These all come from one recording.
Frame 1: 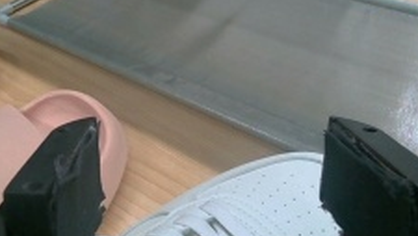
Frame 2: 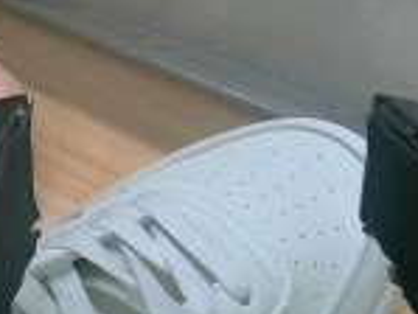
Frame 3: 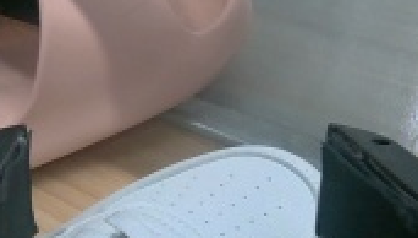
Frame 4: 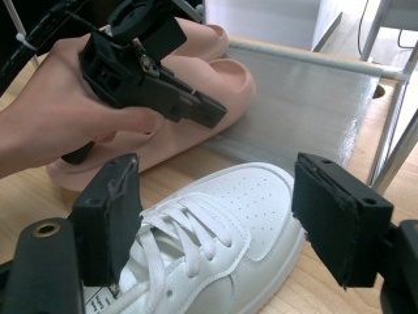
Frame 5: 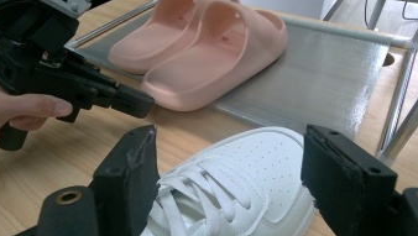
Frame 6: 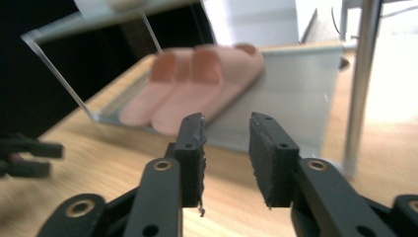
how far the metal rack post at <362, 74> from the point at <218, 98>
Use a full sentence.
As the crow flies, the metal rack post at <362, 74> to the point at <218, 98> is 0.209 m.
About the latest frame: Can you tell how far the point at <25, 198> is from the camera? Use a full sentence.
The estimated depth of the point at <25, 198> from the camera is 0.342 m.
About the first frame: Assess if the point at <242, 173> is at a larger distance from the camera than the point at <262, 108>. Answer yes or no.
No.
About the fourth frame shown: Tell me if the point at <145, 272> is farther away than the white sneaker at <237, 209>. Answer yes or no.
No.
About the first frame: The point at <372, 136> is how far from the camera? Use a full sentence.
Along the camera's viewing axis, the point at <372, 136> is 0.093 m out.
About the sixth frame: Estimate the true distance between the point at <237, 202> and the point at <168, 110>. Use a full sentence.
The actual distance between the point at <237, 202> and the point at <168, 110> is close to 0.178 m.
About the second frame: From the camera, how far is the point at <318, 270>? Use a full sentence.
Seen from the camera, the point at <318, 270> lies at a depth of 0.187 m.
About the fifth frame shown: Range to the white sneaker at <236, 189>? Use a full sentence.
The range from the camera to the white sneaker at <236, 189> is 0.162 m.
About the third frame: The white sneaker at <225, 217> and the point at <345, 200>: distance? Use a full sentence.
From the white sneaker at <225, 217> to the point at <345, 200> it is 0.107 m.
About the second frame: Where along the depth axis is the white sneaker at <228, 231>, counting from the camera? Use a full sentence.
The photo places the white sneaker at <228, 231> at a depth of 0.181 m.
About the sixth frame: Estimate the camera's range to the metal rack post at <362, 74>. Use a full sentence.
The metal rack post at <362, 74> lies at roughly 0.139 m from the camera.
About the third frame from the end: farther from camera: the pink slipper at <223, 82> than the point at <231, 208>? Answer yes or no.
Yes.
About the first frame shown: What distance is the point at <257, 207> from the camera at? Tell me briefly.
The point at <257, 207> is at a depth of 0.194 m.
